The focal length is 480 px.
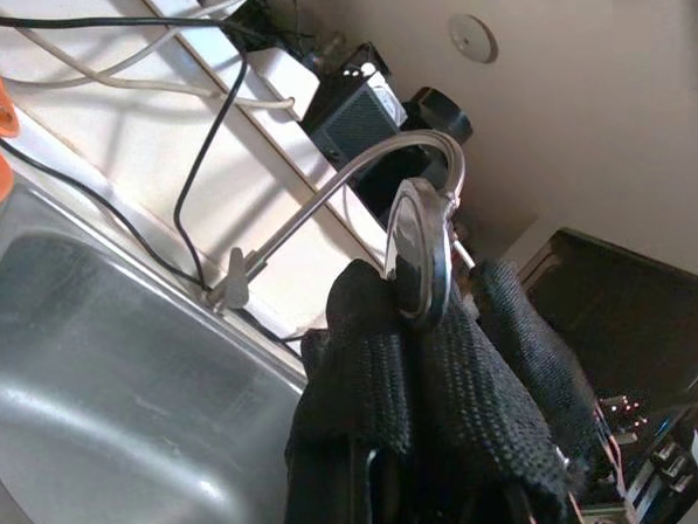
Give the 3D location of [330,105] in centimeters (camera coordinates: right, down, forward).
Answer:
(-2.7, -22.3, 67.4)

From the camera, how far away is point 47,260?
38.4cm

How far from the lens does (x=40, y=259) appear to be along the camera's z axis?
0.377 meters

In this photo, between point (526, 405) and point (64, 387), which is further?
point (64, 387)

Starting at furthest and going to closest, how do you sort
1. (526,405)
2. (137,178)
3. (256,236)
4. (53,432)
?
(256,236) → (137,178) → (53,432) → (526,405)

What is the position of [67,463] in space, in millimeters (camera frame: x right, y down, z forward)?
(-265, 190, 446)

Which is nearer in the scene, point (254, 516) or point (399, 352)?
point (399, 352)

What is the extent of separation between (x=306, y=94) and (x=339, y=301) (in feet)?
1.597

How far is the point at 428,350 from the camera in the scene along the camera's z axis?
0.221ft

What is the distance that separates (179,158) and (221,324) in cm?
19.7

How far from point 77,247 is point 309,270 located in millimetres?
327

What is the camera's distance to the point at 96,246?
430 mm

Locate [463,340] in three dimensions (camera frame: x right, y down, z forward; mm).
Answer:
(16, 11, 67)

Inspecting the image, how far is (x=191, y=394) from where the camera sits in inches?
21.38

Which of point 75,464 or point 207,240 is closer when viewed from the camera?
point 75,464

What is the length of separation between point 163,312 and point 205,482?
22.9 centimetres

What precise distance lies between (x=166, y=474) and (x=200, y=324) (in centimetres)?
18.1

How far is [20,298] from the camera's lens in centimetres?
39.0

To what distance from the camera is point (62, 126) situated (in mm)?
472

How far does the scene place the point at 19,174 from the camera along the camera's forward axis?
406 millimetres

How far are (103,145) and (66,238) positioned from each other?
145mm

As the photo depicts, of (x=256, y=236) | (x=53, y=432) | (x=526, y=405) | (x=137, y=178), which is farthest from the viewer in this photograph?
(x=256, y=236)

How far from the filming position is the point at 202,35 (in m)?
0.472
